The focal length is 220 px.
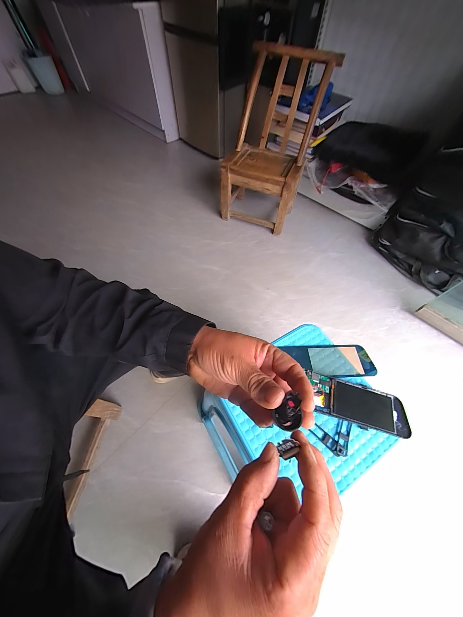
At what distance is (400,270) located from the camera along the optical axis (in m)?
1.136

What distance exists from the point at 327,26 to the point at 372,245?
1029mm

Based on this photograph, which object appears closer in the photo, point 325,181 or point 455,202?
point 455,202

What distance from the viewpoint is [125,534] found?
0.614 m

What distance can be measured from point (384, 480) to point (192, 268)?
132.1 centimetres

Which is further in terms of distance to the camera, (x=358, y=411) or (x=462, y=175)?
(x=462, y=175)

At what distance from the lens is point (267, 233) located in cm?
130.2

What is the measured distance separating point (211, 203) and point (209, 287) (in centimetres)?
71.8

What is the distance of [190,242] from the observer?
1271 millimetres

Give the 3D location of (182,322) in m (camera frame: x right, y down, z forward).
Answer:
(-0.062, 0.017, 0.275)

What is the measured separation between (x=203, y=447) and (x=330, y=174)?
1.458 m

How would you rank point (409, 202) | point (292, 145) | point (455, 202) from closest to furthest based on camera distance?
point (455, 202) < point (409, 202) < point (292, 145)

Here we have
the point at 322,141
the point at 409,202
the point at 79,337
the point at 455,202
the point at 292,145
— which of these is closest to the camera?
the point at 79,337

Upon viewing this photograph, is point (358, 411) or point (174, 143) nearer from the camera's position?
point (358, 411)

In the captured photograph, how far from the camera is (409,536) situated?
2.788ft

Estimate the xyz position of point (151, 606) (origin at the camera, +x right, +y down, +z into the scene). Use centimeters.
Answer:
(-5.9, 22.0, 15.9)

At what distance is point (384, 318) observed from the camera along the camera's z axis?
1.016 m

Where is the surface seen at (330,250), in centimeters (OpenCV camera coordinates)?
(56.7, -33.3, 123.7)

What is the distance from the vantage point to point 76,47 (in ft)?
5.591

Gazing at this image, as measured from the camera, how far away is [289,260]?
1.209 metres

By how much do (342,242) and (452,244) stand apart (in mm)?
464

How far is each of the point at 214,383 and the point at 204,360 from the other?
39 mm

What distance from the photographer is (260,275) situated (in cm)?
116.1
